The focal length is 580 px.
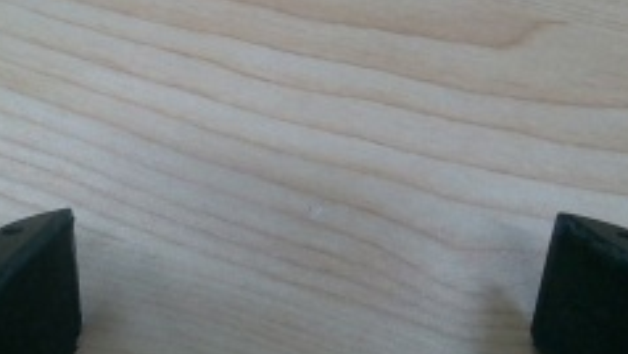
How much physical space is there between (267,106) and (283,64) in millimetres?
13

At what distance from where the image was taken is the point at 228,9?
14.1 cm

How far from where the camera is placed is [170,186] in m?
0.12

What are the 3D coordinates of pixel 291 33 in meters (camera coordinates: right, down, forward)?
(-0.006, -0.034, 0.139)

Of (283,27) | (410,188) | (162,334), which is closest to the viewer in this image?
(162,334)

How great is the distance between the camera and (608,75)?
0.458 ft

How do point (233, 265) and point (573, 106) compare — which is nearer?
point (233, 265)

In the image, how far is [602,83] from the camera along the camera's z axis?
13.8cm

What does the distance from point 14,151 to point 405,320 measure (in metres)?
0.09

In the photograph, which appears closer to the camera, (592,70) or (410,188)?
(410,188)

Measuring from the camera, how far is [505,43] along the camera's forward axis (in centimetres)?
14.2

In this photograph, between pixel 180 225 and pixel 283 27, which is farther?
pixel 283 27

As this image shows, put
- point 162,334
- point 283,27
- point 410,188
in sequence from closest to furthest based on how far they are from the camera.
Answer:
1. point 162,334
2. point 410,188
3. point 283,27

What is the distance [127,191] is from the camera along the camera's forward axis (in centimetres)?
11.4

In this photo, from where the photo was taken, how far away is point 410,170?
122 mm

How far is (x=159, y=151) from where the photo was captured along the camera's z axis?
119mm

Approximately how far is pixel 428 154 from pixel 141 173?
60 mm

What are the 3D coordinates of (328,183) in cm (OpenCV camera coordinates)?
(0.3, 0.2, 11.8)

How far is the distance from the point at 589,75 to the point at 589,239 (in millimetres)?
70

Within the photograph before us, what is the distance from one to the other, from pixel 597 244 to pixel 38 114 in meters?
0.11

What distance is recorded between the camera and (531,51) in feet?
0.46

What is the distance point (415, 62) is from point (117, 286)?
83 mm

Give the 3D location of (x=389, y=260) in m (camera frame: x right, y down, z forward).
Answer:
(0.014, 0.016, 0.111)
